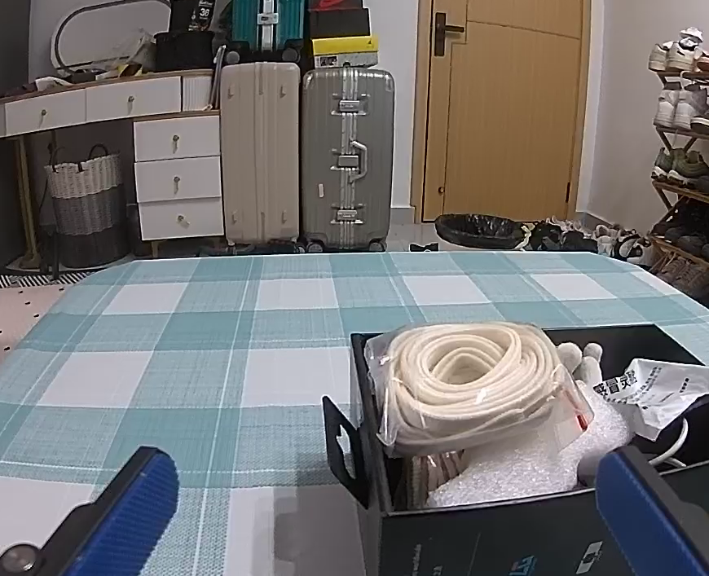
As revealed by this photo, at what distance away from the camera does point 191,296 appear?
465 mm

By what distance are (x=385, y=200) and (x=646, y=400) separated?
5.894 feet

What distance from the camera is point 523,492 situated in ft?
0.498

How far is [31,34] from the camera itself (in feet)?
5.967

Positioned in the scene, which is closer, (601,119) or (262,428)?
(262,428)

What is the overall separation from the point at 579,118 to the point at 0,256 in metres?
2.899

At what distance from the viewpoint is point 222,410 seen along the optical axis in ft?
0.977

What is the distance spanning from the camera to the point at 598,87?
2.300m

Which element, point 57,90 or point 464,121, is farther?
point 464,121

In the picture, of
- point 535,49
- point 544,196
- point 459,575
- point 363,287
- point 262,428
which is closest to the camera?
point 459,575

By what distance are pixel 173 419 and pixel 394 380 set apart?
17.0 centimetres

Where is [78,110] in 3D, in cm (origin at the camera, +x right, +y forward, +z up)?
(-107.2, 163.7, 68.7)

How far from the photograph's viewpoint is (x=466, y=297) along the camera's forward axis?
0.478 metres

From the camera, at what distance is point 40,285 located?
1.689m

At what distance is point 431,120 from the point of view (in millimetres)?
2315

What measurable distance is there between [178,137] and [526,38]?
172.6 centimetres

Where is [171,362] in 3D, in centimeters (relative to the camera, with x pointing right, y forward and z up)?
(-13.5, 34.9, -5.3)

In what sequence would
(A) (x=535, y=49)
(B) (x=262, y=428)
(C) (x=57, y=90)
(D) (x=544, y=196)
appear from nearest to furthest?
(B) (x=262, y=428), (C) (x=57, y=90), (A) (x=535, y=49), (D) (x=544, y=196)

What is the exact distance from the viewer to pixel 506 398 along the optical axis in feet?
0.529

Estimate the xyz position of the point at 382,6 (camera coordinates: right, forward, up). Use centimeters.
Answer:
(11.0, 205.1, 130.3)

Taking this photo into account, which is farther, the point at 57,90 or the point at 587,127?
the point at 587,127

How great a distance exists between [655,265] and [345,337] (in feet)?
5.903

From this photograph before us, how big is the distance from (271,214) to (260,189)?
0.110 metres
